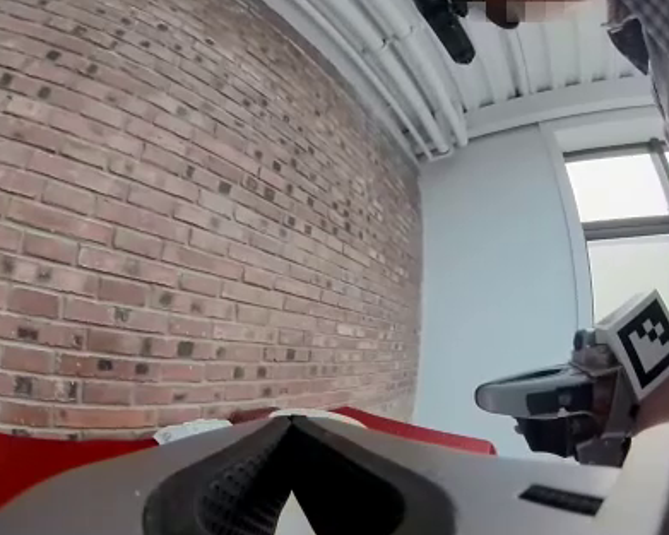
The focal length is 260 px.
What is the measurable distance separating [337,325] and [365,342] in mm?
246

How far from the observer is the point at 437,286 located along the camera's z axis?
194.0 cm

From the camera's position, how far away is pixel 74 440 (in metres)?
0.299

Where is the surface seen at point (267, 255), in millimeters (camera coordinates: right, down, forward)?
(-212, -41, 809)

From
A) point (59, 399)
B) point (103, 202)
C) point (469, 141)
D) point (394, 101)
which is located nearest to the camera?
point (59, 399)

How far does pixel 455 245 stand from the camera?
193.1 cm

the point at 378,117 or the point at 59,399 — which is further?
the point at 378,117

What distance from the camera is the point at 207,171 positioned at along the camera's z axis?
2.172 feet

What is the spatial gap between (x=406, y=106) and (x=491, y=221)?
1044mm

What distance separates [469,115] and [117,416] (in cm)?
278.0

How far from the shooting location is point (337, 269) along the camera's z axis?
3.645ft

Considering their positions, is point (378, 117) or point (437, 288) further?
point (437, 288)

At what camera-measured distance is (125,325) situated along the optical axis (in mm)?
446

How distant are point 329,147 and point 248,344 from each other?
3.084 ft

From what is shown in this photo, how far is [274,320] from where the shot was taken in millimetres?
801

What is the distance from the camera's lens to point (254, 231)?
77.4cm

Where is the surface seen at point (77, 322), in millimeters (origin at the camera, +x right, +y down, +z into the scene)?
(-520, 103, 363)

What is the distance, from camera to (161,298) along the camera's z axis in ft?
1.718

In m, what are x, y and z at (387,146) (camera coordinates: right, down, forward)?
(0.381, -0.840, 1.749)

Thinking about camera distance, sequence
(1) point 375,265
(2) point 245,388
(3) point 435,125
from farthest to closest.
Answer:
(3) point 435,125 → (1) point 375,265 → (2) point 245,388

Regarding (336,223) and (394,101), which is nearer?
(336,223)

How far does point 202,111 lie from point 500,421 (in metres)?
2.218

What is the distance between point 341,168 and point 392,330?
934 mm
